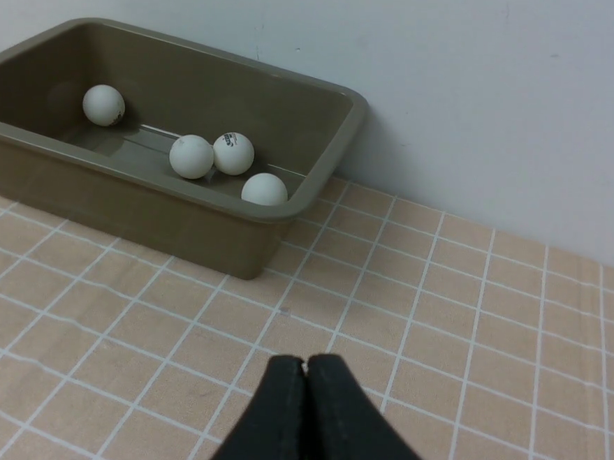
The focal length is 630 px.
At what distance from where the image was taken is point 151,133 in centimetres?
63.7

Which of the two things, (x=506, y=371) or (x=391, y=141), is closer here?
(x=506, y=371)

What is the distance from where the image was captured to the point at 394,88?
57.2cm

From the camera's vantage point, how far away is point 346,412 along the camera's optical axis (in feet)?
0.300

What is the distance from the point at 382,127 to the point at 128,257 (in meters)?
0.263

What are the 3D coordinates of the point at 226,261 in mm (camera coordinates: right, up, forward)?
(-61, -24, 477)

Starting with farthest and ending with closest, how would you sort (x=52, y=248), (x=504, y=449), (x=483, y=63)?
1. (x=483, y=63)
2. (x=52, y=248)
3. (x=504, y=449)

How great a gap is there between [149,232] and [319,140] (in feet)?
0.642

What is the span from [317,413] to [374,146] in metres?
0.530

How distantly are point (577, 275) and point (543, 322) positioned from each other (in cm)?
8.2

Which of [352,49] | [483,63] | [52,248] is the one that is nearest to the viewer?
[52,248]

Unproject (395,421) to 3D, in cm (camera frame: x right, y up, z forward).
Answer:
(5.7, -12.4, 41.0)

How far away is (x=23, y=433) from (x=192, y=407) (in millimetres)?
98

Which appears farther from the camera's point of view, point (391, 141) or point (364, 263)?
point (391, 141)

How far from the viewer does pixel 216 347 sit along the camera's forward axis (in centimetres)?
43.4

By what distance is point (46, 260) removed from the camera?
473 mm

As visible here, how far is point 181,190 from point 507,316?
275mm

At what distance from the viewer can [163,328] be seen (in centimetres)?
44.0

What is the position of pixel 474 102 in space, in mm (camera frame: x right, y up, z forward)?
(144, 109, 553)

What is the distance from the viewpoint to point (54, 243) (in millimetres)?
490

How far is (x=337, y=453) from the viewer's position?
0.082 m

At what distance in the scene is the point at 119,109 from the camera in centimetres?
62.2

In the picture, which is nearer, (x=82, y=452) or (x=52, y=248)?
(x=82, y=452)
